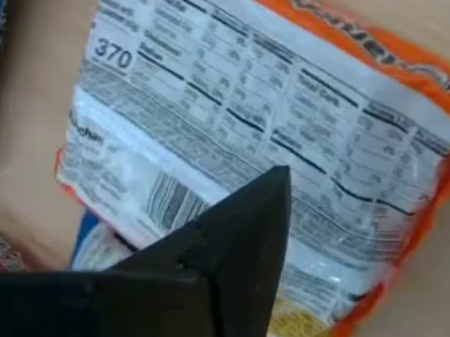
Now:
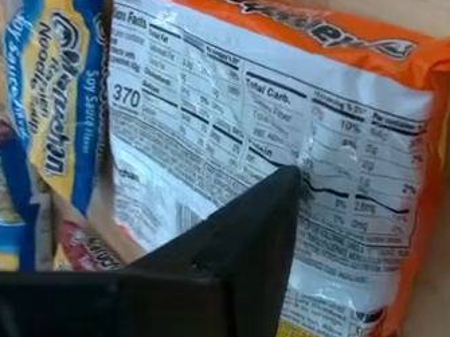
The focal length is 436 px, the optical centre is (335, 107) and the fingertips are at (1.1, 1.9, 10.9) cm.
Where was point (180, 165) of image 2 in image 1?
[177, 139]
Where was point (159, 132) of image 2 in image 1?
[151, 100]
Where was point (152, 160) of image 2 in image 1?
[136, 127]
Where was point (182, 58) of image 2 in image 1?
[202, 33]
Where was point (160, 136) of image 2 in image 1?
[152, 104]
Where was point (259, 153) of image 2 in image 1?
[286, 146]
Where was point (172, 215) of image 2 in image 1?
[149, 183]
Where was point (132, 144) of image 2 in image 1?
[110, 106]
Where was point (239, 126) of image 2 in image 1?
[266, 116]
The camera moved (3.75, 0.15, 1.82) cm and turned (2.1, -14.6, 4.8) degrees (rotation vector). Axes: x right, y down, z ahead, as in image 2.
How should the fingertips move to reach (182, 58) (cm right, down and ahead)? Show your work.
Match in image 1: (202, 33)
Lens distortion: small
Without the rotation = (202, 33) rotated by (-2.1, 14.6, -4.8) degrees = (313, 59)
Parallax in x = 313 - 182 = 131 px
Pixels from centre = 313 - 335 = -22 px
Depth = (focal length * move right - pixels from centre * move ahead) / parallax = (436 * 3.75 - (-22) * 1.82) / 131 = (1635 - (-40.04)) / 131 = 1675.04 / 131 = 12.8 cm
Right of the camera = (x - centre x) * depth / focal length = (182 - 335) * 12.8 / 436 = -4.5 cm
Down from the camera = (y - centre y) * depth / focal length = (58 - 107) * 12.8 / 436 = -1.4 cm
Offset = (right, down, depth) - fingertips = (-4.5, -1.4, 12.8) - (1.1, 1.9, 10.9) = (-5.6, -3.3, 1.9) cm
Would closing now pinch that exact spot? no
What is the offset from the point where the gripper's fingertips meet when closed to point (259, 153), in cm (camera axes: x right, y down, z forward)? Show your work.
Match in image 1: (286, 146)
Lens distortion: small
Without the rotation = (286, 146) rotated by (-2.1, 14.6, -4.8) degrees = (402, 162)
Parallax in x = 402 - 259 = 143 px
Pixels from centre = 402 - 335 = 67 px
Depth = (focal length * move right - pixels from centre * move ahead) / parallax = (436 * 3.75 - 67 * 1.82) / 143 = (1635 - 121.94) / 143 = 1513.06 / 143 = 10.6 cm
Right of the camera = (x - centre x) * depth / focal length = (259 - 335) * 10.6 / 436 = -1.8 cm
Down from the camera = (y - centre y) * depth / focal length = (153 - 107) * 10.6 / 436 = 1.1 cm
Offset = (right, down, depth) - fingertips = (-1.8, 1.1, 10.6) - (1.1, 1.9, 10.9) = (-2.9, -0.8, -0.3) cm
Would closing now pinch that exact spot? maybe
